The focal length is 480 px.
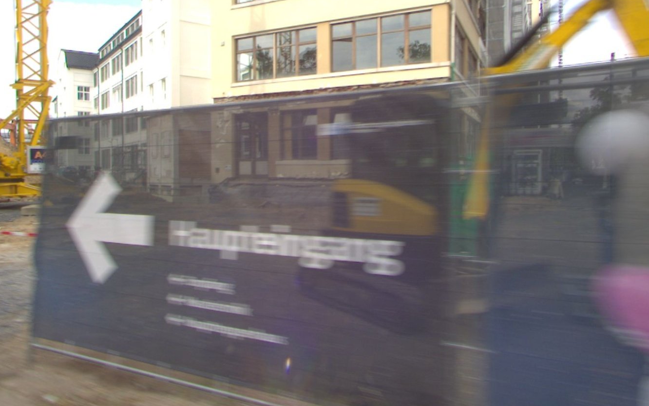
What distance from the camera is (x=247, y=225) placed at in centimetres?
296

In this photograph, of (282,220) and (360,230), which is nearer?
(360,230)

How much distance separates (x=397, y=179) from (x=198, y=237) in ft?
4.60

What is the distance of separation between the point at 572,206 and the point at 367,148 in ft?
3.42

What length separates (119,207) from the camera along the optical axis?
3.48m

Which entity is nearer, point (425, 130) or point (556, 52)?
point (425, 130)

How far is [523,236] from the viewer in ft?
7.66

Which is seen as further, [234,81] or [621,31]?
[234,81]

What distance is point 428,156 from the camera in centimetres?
256

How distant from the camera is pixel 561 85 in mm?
2270

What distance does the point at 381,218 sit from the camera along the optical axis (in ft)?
8.62

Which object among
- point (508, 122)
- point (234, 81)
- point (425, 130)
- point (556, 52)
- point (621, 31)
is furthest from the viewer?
point (234, 81)

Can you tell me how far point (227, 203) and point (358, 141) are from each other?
0.94 metres

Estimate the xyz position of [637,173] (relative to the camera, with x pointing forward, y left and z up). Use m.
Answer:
(2.13, -1.35, 0.13)

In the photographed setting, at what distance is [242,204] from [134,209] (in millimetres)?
963

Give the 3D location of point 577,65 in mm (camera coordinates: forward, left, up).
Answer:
(2230, -1157, 610)

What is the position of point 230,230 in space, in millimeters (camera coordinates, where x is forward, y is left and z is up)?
(3066, 605, -172)

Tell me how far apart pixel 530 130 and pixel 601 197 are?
16.4 inches

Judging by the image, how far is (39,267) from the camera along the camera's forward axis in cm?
801

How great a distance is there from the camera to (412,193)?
257 centimetres

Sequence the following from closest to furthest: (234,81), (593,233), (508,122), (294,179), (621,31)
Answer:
1. (593,233)
2. (508,122)
3. (294,179)
4. (621,31)
5. (234,81)

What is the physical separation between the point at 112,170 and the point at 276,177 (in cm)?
147

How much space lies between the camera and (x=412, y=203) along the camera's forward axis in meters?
2.57
